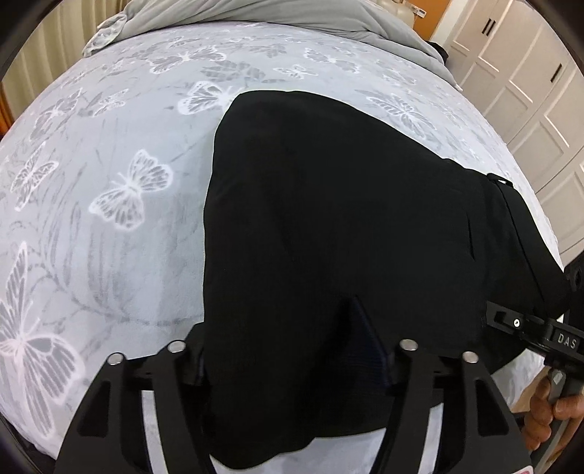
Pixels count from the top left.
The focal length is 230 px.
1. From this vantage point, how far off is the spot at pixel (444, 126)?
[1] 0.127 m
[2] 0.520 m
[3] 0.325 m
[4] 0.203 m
3
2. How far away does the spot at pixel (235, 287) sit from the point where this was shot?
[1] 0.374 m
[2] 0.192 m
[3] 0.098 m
3
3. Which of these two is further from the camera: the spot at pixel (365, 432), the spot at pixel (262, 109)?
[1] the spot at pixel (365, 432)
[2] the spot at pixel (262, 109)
2
